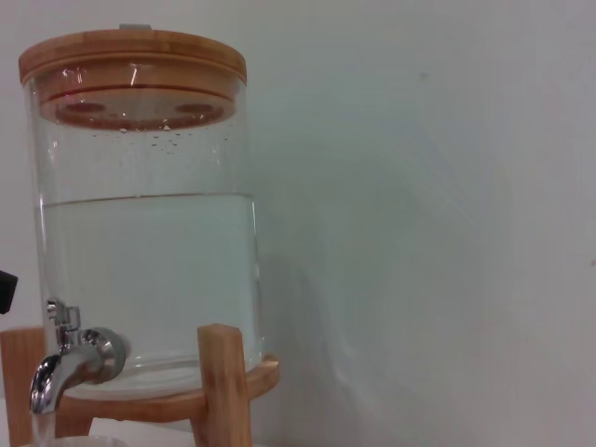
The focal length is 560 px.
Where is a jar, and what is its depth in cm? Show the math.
Pixel: (137, 112)
Endpoints: (129, 29), (163, 394)
Size in pixels = √((163 - 129)² + (394 - 29)²) = 367 px
Actual size ≈ 22.1 cm
Depth = focal length · actual size / size in pixels = 560 · 22.1 / 367 = 33.7 cm
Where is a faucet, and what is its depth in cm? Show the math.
Pixel: (91, 354)
Endpoints: (46, 356), (120, 371)
Size in pixels = √((120 - 46)² + (371 - 356)²) = 76 px
Actual size ≈ 4.4 cm
Depth = focal length · actual size / size in pixels = 560 · 4.4 / 76 = 32.4 cm
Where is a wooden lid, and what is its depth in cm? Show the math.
Pixel: (89, 46)
Endpoints: (20, 56), (241, 55)
Size in pixels = √((241 - 20)² + (56 - 55)²) = 221 px
Actual size ≈ 13.8 cm
Depth = focal length · actual size / size in pixels = 560 · 13.8 / 221 = 35.0 cm
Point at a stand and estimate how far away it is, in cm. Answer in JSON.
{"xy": [216, 409], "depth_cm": 33.5}
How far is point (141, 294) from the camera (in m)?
0.347
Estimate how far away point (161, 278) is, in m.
0.350
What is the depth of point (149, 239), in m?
0.349
